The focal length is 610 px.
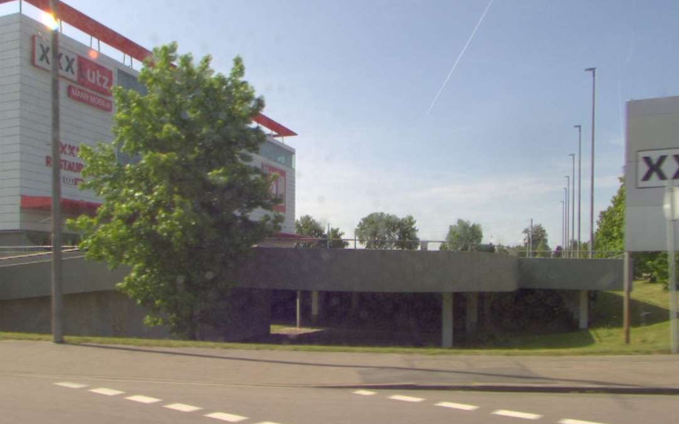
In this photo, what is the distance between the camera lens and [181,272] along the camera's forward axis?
1613cm

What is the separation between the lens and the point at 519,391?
8.29 m

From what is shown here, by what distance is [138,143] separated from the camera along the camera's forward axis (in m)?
15.9

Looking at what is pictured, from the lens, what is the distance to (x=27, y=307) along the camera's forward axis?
2327 centimetres

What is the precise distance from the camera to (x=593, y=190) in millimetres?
43887

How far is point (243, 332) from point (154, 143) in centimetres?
1029

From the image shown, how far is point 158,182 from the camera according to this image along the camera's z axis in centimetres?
1705

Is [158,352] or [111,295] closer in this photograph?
[158,352]

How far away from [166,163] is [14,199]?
2132 inches

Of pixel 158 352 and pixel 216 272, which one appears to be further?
pixel 216 272

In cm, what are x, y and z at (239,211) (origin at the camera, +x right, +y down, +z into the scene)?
(-280, -1, 1695)

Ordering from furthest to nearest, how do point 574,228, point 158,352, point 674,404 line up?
point 574,228
point 158,352
point 674,404

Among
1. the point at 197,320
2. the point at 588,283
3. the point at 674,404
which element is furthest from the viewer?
the point at 588,283

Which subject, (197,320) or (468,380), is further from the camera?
(197,320)

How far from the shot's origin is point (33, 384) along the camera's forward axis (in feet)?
27.0

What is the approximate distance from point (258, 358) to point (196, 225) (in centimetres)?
562

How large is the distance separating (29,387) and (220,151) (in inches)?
397

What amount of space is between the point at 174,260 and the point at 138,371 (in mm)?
7098

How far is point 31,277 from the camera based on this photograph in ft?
73.1

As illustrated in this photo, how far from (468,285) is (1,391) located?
1539cm

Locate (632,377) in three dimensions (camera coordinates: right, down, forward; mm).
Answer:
(4092, 2261, 8988)

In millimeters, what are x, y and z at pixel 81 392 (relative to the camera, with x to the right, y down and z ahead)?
(-3442, 2290, 7695)

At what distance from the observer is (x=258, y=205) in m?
16.9
